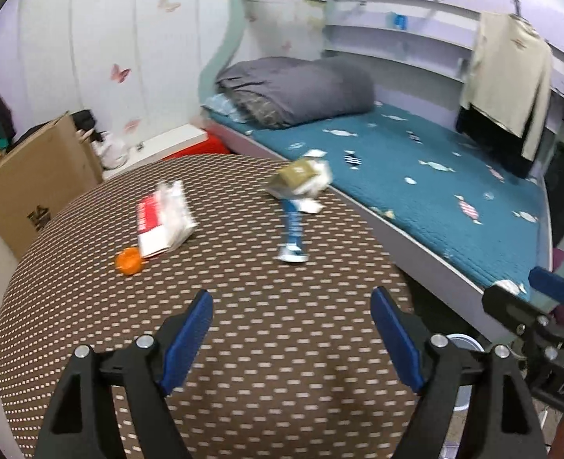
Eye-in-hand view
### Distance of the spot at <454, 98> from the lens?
111.7 centimetres.

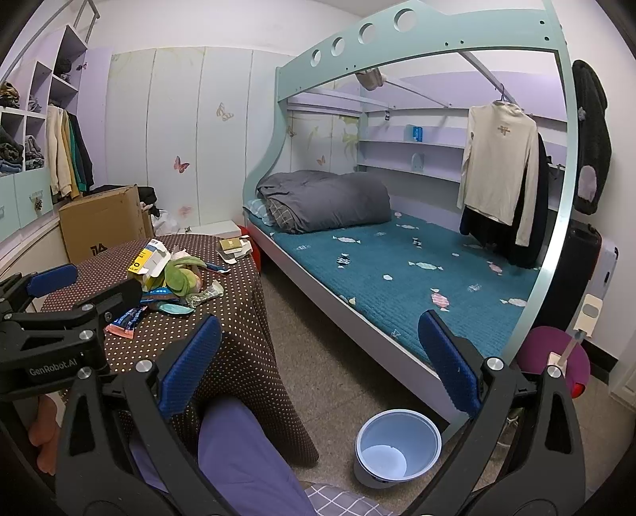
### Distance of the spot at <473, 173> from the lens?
102.5 centimetres.

